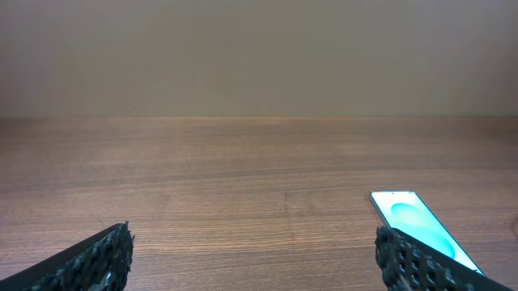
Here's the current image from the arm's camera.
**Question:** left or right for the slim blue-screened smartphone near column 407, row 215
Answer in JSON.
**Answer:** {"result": "right"}

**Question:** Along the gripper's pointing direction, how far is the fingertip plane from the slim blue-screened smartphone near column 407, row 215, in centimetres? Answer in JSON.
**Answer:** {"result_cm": 20.0}

